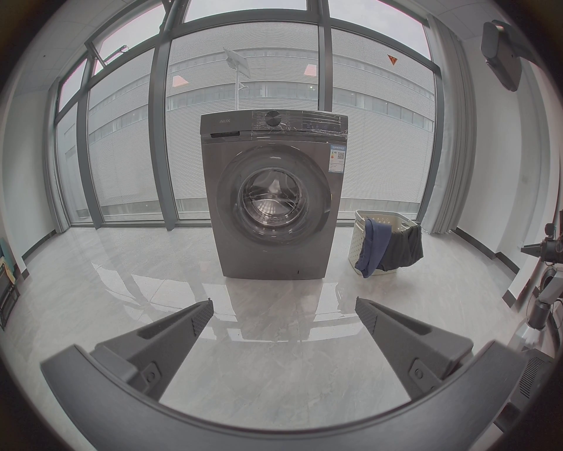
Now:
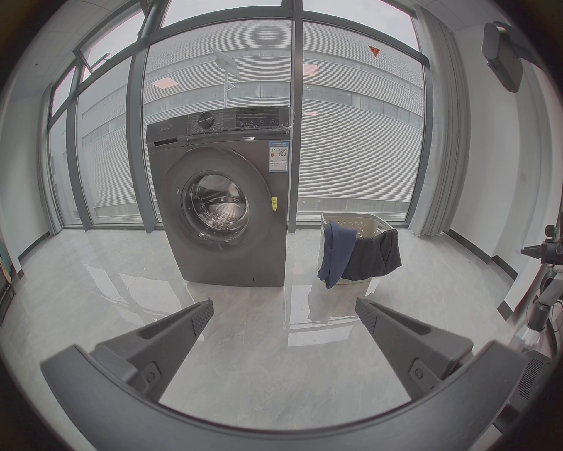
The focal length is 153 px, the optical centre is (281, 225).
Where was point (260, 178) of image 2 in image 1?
[320, 177]
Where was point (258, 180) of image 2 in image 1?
[318, 178]
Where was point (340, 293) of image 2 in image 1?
[373, 283]
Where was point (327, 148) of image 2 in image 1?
[351, 150]
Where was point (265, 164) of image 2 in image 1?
[326, 165]
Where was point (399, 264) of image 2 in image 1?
[421, 256]
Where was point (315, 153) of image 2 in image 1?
hidden
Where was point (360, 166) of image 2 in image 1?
[379, 168]
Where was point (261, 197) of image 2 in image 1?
[320, 194]
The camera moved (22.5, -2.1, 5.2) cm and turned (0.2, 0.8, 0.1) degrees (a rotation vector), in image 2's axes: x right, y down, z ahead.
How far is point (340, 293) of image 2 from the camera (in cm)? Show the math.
Match in image 1: (373, 283)
Lens distortion: too large to triangulate
Depth by eye ≈ 75.8 cm
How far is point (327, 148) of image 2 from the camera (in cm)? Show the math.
Match in image 1: (351, 150)
Lens distortion: too large to triangulate
Depth by eye ≈ 122.1 cm
